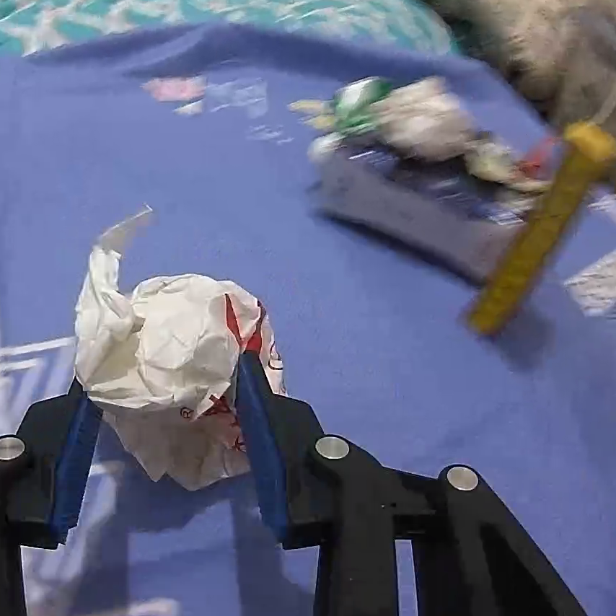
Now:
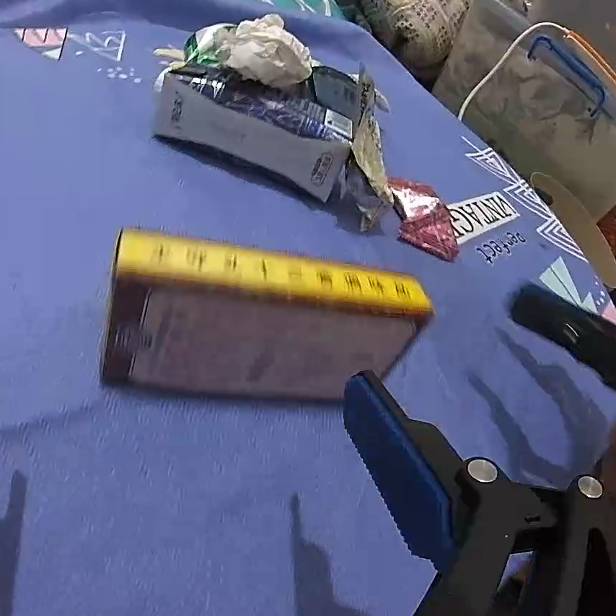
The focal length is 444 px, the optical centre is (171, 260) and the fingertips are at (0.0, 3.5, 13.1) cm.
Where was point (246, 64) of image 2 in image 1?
[416, 141]
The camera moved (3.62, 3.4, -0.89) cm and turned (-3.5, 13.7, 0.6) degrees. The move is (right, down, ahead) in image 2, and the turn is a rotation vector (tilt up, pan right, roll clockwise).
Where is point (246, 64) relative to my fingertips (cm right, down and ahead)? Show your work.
Same point in image 1: (416, 141)
Lens distortion: significant, but it mostly cancels in the depth
Without the rotation = (416, 141) rotated by (3.5, -13.7, -0.6) degrees = (293, 122)
Parallax in y = 122 - 64 = 58 px
Pixels from centre = 122 - 260 = -138 px
Depth = (focal length * move down - pixels from centre * move ahead) / parallax = (444 * 3.4 - (-138) * (-0.89)) / 58 = (1509.6 - 122.82) / 58 = 1386.78 / 58 = 23.9 cm
Right of the camera ~ 4.4 cm
Down from the camera ~ -11.5 cm
From the fingertips = (right, down, depth) - fingertips = (4.4, -11.5, 23.9) - (0.0, 3.5, 13.1) = (4.4, -15.0, 10.8) cm
Between the fingers? no
